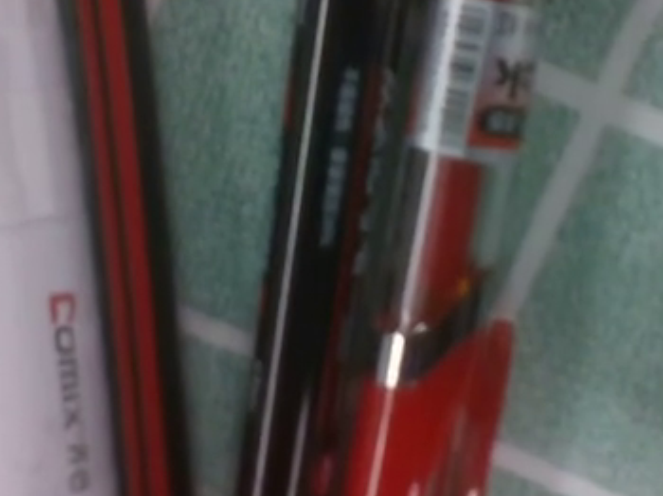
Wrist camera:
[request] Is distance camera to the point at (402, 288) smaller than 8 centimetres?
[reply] nope
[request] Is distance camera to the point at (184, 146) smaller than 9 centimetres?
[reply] nope
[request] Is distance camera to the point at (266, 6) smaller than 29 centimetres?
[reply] yep
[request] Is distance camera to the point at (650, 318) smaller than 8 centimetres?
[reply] nope
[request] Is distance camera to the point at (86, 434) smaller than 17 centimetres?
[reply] yep
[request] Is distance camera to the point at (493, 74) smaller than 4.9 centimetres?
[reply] nope
